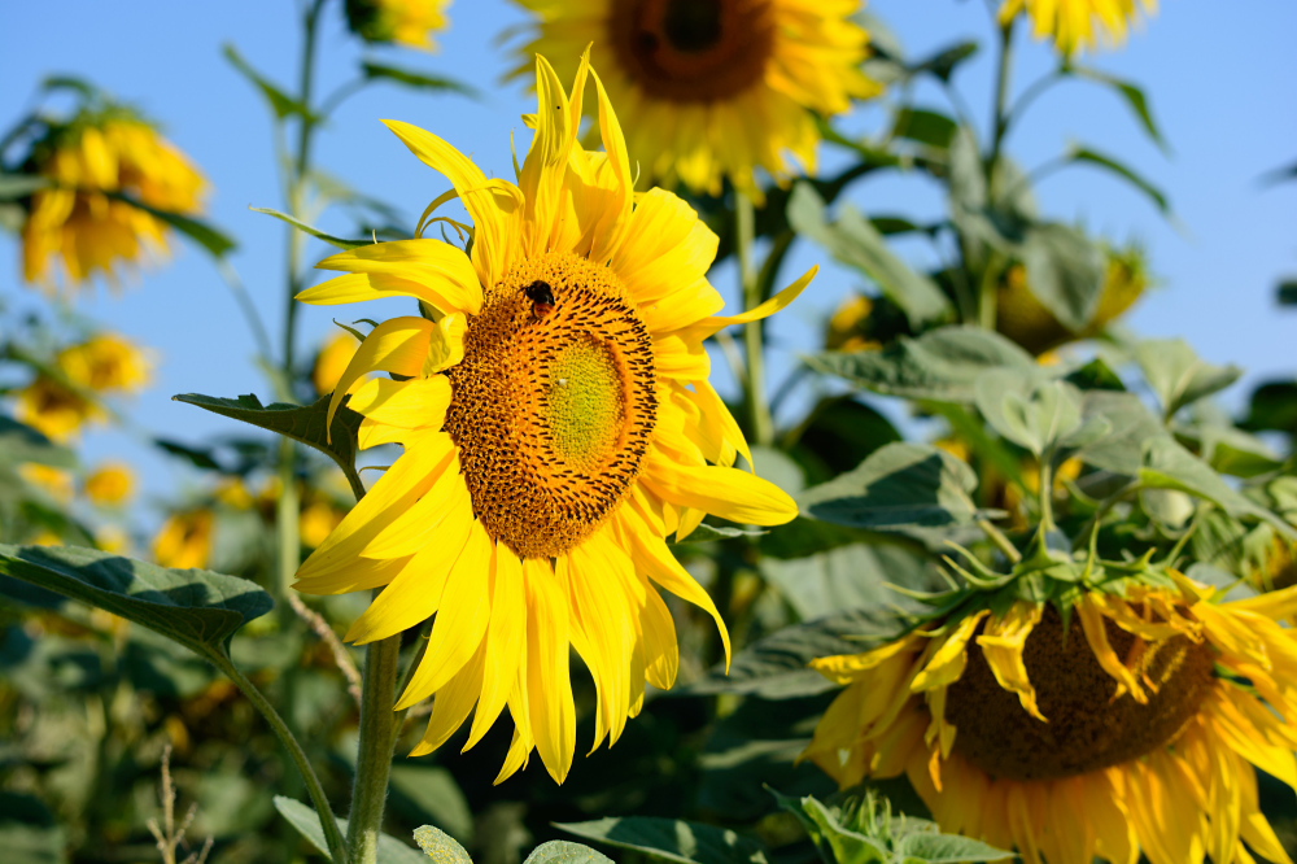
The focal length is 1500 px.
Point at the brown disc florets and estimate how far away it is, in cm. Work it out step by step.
Pixel: (551, 404)
Endpoints: (536, 557), (570, 256)
Size in the image = √((570 - 536)² + (557 - 256)²) = 303 px
Actual size ≈ 9.2 cm
Depth = focal length · actual size / size in the image = 1500 · 9.2 / 303 = 45.5 cm
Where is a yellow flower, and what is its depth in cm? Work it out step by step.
Pixel: (541, 436)
Endpoints: (510, 773), (583, 62)
Size in the image = √((583 - 510)² + (773 - 62)²) = 715 px
Actual size ≈ 21.3 cm
Depth = focal length · actual size / size in the image = 1500 · 21.3 / 715 = 44.7 cm
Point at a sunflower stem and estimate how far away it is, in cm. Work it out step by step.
Pixel: (752, 327)
Endpoints: (742, 192), (763, 444)
Size in the image = √((763 - 742)² + (444 - 192)²) = 253 px
Actual size ≈ 15.3 cm
Depth = focal length · actual size / size in the image = 1500 · 15.3 / 253 = 90.7 cm
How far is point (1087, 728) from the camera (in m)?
0.548
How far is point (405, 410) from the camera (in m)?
0.405
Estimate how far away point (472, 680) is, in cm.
42.9
